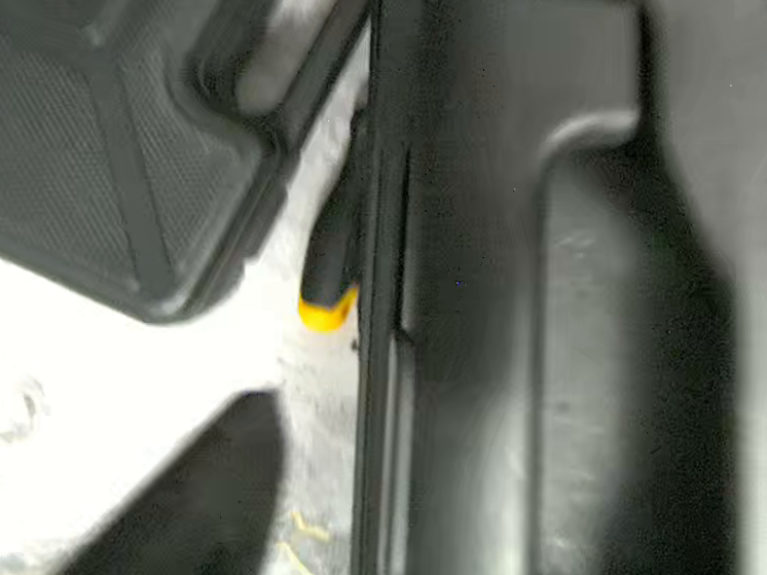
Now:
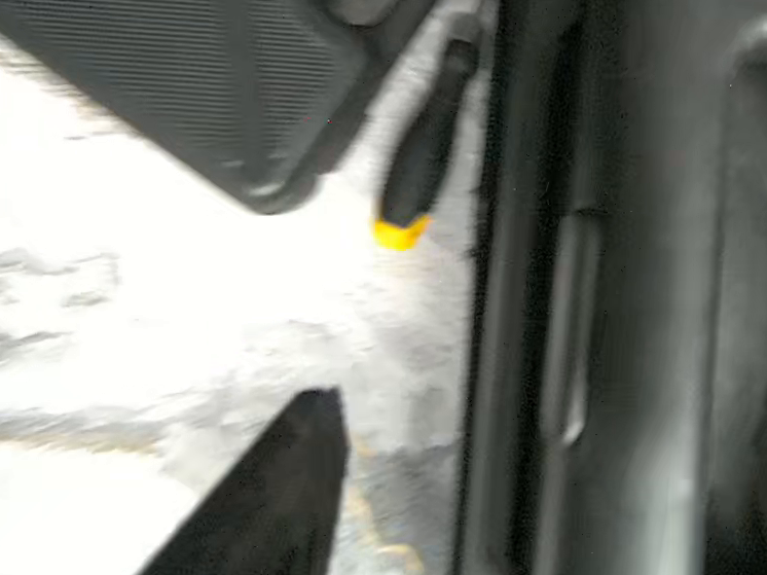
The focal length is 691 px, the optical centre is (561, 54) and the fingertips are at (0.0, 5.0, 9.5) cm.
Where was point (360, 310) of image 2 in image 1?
[297, 392]
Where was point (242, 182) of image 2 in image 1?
[143, 301]
